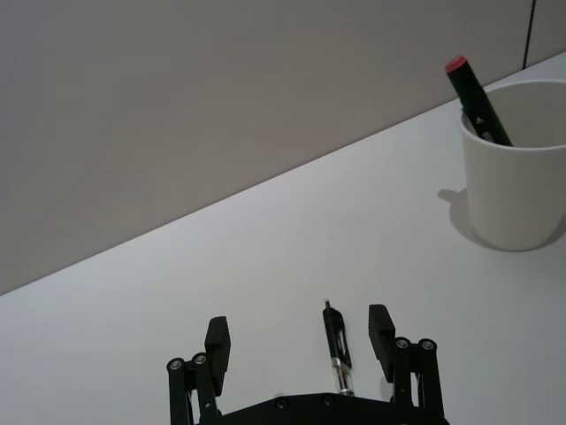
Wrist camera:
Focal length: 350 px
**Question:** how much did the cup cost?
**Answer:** i can't tell the cup's price from a photo.

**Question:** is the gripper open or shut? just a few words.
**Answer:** open, fingers apart

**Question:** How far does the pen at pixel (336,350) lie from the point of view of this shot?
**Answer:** Close to 25.6 cm.

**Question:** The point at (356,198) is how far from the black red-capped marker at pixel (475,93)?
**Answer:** approx 16.6 cm

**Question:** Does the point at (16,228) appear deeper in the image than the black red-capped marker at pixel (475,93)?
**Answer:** yes

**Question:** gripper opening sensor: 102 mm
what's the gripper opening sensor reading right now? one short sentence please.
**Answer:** the gripper opening sensor reads 102 mm.

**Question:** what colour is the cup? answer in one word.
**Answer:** white

